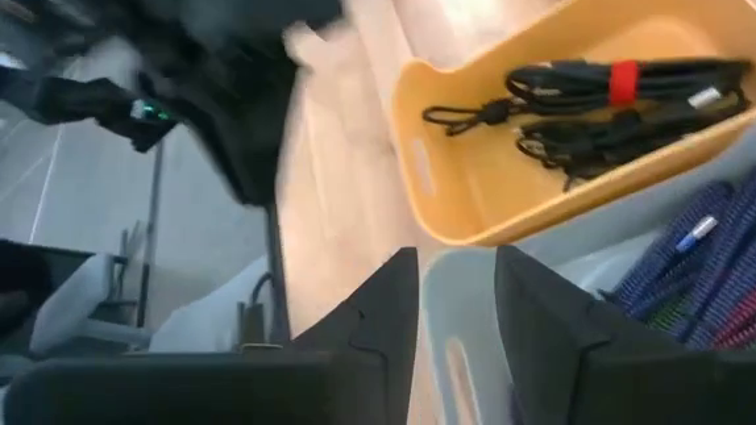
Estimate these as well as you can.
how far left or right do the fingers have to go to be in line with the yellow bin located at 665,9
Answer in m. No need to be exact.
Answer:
0.15 metres to the right
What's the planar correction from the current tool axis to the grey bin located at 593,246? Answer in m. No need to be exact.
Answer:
0.09 metres to the right, then 0.06 metres down
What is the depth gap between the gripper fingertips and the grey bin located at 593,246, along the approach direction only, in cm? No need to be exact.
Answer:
13 centimetres
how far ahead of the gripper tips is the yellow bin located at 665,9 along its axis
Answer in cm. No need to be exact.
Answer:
20 centimetres
